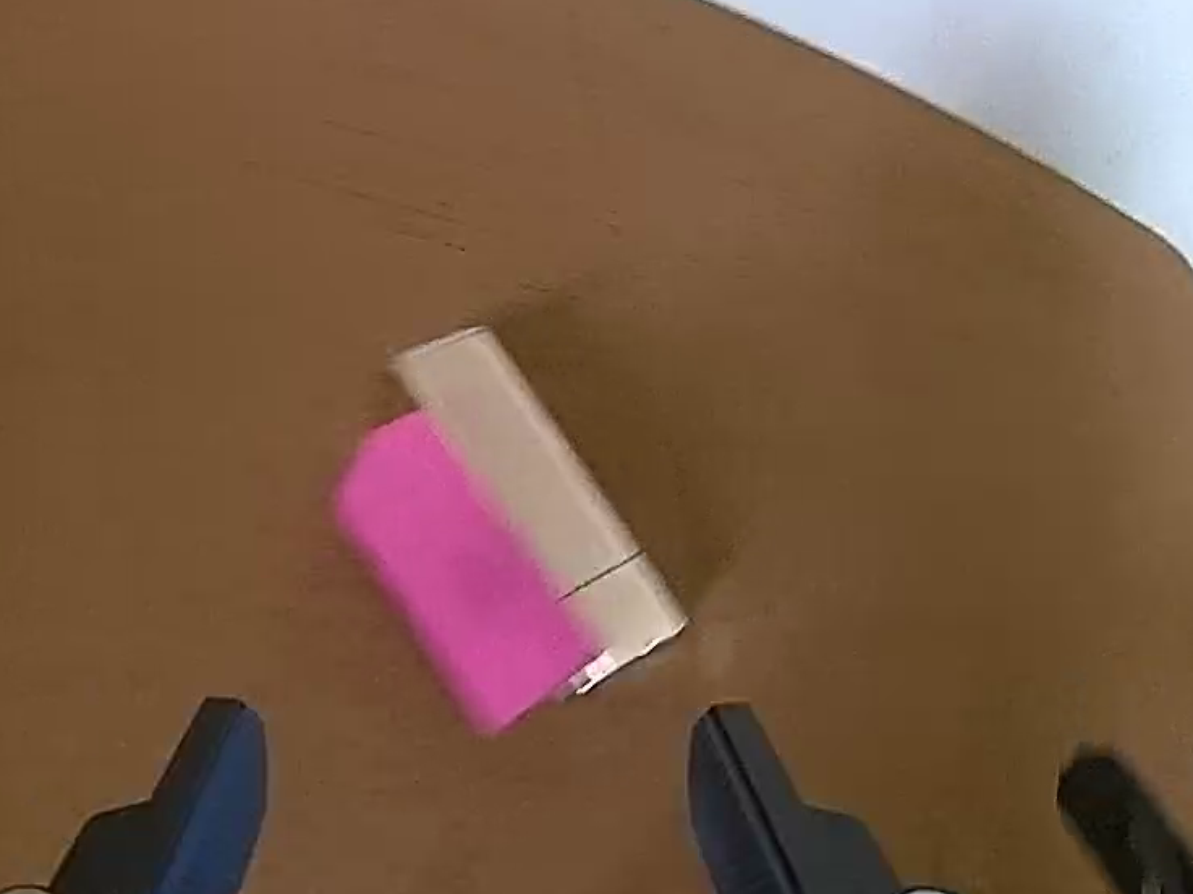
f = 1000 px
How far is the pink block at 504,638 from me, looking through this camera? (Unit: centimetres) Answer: 21.1 centimetres.
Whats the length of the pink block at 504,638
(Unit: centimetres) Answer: About 6.9 centimetres, I think.
